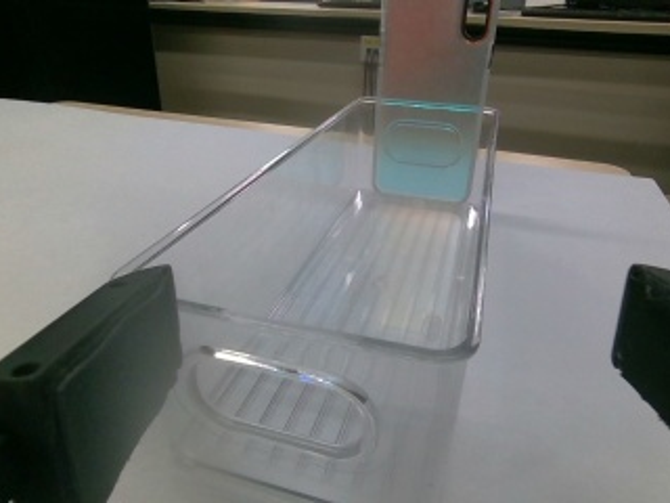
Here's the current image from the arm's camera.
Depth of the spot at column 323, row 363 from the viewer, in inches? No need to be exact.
roughly 4 inches

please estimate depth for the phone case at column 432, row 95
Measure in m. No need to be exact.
roughly 0.31 meters

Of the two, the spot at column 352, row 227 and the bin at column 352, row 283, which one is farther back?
the spot at column 352, row 227

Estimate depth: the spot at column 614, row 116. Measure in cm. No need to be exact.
roughly 134 centimeters

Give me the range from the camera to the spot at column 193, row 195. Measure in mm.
roughly 355 millimeters

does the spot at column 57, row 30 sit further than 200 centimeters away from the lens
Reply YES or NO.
NO

